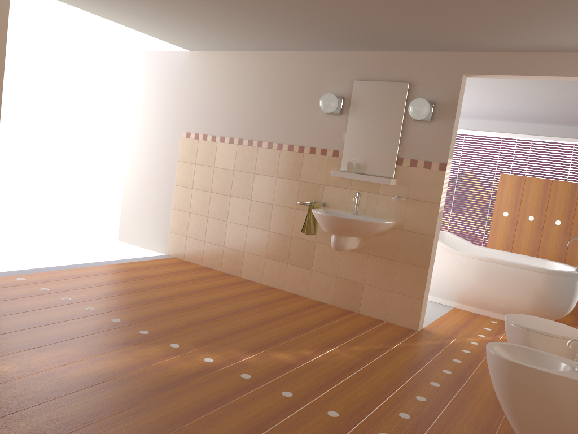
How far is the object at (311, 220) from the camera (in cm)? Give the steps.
Edges: (313, 201), (308, 235)
Real size ≈ 30.4 cm
Apparent size = √((313 − 308)² + (235 − 201)²) = 34 px
Focal length ≈ 500 px
Depth = focal length × real size ÷ apparent size = 500 × 30.4 ÷ 34 = 447.1 cm
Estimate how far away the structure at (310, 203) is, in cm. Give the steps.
Edges: (297, 202), (326, 204)
Real size ≈ 26.0 cm
Apparent size = √((326 − 297)² + (204 − 202)²) = 29 px
Depth = focal length × real size ÷ apparent size = 500 × 26.0 ÷ 29 = 448.3 cm
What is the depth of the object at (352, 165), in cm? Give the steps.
Edges: (353, 156), (351, 173)
Real size ≈ 14.5 cm
Apparent size = √((353 − 351)² + (173 − 156)²) = 17 px
Depth = focal length × real size ÷ apparent size = 500 × 14.5 ÷ 17 = 426.5 cm
